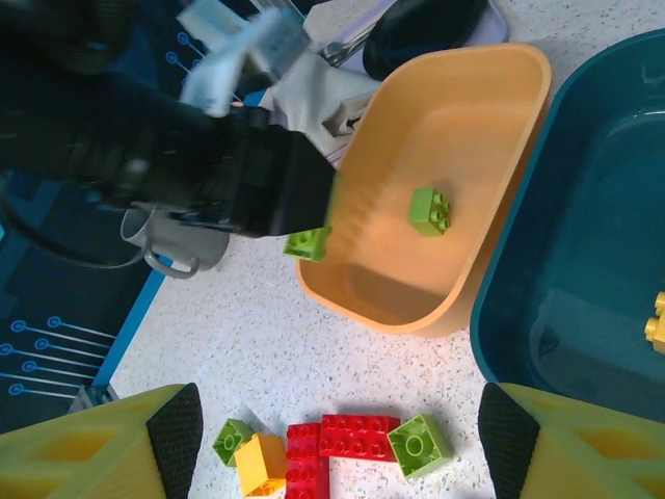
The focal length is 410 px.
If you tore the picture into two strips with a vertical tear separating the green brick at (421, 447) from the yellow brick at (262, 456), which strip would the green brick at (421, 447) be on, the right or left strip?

right

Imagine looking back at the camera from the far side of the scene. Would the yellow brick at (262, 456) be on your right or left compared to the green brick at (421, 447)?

right

